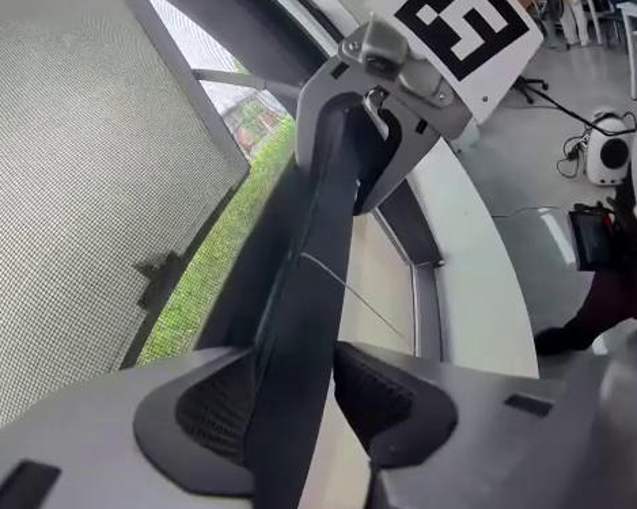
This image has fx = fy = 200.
1. Is point (213, 182) nearer to the point the photo was taken from than point (291, 295)?
no
2. Straight-line distance, point (319, 289) to point (213, 182)?
47.6 cm
3. i need the depth for point (442, 341)
61.6 cm
